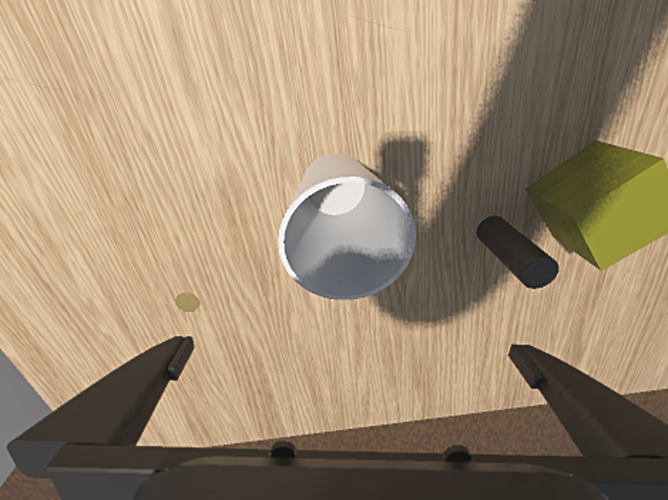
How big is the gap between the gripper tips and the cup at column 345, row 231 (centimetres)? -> 16.9
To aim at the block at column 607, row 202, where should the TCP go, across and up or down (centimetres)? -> 18.8 to the right, then 0.9 up
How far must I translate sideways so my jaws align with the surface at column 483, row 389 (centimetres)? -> 18.7 to the right
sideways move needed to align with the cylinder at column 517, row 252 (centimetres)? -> 13.5 to the right
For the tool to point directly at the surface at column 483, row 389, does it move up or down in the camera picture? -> down
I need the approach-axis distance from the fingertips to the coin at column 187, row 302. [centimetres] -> 19.8
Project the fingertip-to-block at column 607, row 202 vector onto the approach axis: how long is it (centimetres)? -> 14.4
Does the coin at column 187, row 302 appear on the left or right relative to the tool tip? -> left
